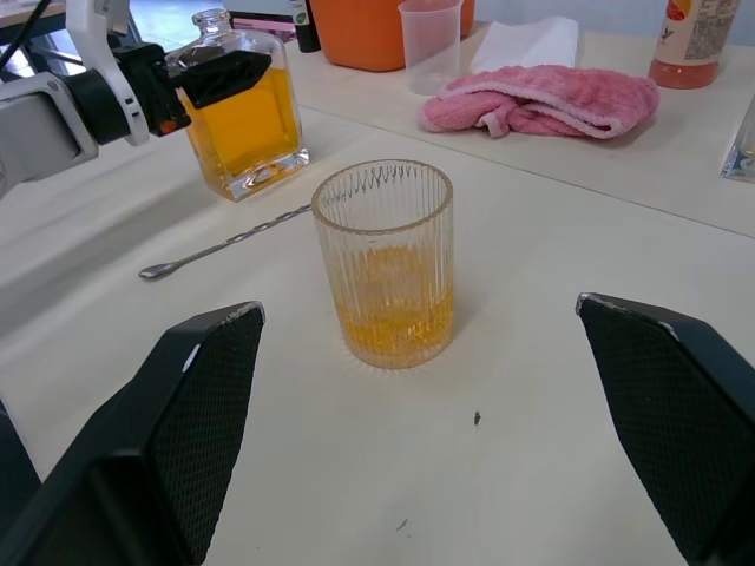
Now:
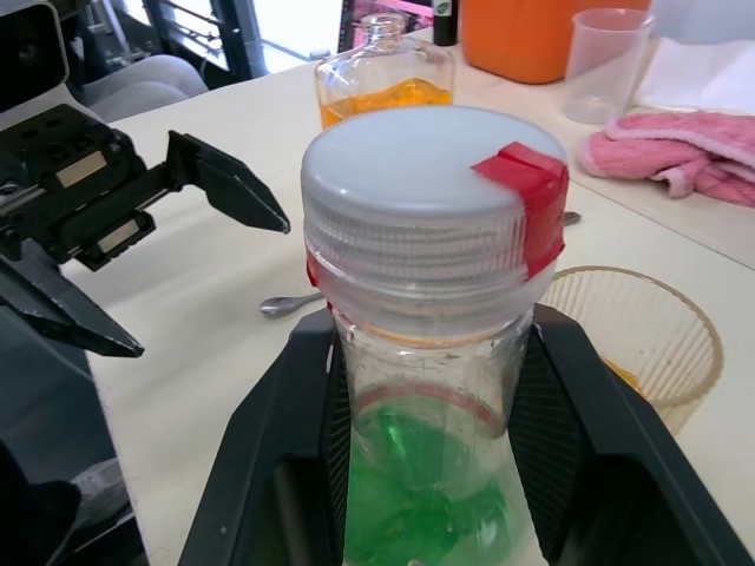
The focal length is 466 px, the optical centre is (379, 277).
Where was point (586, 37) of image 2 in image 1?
[411, 20]
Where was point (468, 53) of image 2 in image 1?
[328, 54]
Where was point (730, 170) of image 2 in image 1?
[533, 108]
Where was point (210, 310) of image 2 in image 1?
[92, 285]
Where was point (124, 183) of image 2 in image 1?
out of view
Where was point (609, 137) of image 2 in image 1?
[440, 98]
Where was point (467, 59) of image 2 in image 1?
[328, 59]
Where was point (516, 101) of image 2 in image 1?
[370, 87]
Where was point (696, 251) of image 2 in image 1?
[510, 173]
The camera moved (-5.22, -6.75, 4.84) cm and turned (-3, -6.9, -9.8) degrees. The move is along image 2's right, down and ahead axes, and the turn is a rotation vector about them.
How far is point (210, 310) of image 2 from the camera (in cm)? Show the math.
In image 1: (92, 285)
Lens distortion: small
Without the rotation = (92, 285) rotated by (3, 6.9, 9.8) degrees = (168, 219)
Disparity in y = 219 - 310 = -91 px
Pixels from centre = 219 - 277 = -58 px
Depth = (focal length · move down - pixels from centre · move ahead) / disparity = (466 · (-6.75) - (-58) · 4.84) / (-91) = (-3145.5 - (-280.72)) / (-91) = -2864.78 / (-91) = 31.5 cm
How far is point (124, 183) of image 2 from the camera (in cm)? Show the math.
In image 1: out of view, so can't triangulate
Depth by eye ≈ 19.6 cm
